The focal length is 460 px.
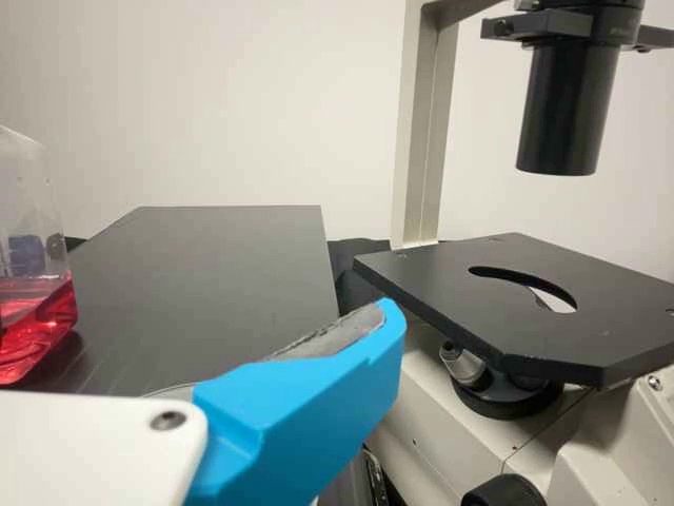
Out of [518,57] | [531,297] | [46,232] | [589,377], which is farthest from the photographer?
[518,57]

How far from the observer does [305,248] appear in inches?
18.63

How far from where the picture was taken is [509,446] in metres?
0.299

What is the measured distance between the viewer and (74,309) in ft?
0.988

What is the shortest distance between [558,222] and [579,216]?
0.050 m

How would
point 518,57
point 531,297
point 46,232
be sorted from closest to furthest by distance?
1. point 46,232
2. point 531,297
3. point 518,57

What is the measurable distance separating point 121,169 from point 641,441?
45.18 inches

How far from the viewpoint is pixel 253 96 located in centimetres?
105.8

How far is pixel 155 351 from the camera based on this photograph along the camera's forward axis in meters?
0.277

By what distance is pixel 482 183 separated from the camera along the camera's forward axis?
3.693ft

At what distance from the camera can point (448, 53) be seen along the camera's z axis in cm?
38.9

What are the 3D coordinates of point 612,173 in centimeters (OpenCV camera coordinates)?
(65.0, -18.6, 109.7)

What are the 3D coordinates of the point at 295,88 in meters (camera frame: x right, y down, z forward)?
(-0.097, -0.375, 1.052)

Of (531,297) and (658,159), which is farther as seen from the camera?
(658,159)

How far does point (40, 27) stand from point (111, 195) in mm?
385

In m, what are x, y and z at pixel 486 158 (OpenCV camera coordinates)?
(0.356, -0.224, 1.106)

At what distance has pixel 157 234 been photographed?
1.682 ft

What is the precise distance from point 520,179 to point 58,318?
1.058m

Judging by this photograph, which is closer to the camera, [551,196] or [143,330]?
[143,330]

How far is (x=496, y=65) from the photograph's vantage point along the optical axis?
1040mm

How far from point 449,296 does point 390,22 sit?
887 mm

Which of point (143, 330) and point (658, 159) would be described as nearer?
point (143, 330)

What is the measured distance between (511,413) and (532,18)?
0.242 metres
